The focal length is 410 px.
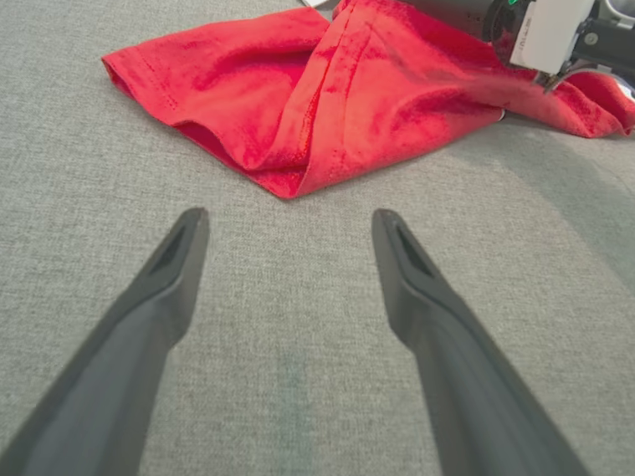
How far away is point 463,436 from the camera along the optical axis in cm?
6.3

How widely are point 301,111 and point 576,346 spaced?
0.17m

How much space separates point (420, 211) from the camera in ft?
0.68

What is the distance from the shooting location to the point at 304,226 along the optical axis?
0.587 ft

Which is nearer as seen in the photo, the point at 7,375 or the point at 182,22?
the point at 7,375

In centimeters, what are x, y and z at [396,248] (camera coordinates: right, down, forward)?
(1.7, 0.2, 9.1)

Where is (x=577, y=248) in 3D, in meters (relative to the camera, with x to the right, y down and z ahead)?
(0.138, 0.005, 0.229)

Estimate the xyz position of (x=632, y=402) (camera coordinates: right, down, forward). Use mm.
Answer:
(137, 72, 192)

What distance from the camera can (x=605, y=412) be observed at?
18.5 cm

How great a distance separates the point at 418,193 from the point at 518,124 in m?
0.13

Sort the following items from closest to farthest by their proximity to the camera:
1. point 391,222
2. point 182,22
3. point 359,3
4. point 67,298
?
point 391,222
point 67,298
point 182,22
point 359,3

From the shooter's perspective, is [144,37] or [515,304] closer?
[515,304]

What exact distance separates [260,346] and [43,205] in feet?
0.32

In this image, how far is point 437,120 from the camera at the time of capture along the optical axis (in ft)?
0.78

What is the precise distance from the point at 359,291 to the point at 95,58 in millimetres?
179

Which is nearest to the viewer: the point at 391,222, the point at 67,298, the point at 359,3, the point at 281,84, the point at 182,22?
the point at 391,222

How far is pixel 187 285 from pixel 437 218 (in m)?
0.15

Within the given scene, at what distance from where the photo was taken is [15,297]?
0.415ft

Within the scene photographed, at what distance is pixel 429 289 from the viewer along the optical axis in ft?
0.27

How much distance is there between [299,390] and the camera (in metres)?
0.14

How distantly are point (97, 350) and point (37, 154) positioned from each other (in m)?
0.13

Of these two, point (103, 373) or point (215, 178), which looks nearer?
point (103, 373)

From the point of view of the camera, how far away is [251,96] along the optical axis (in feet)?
0.67
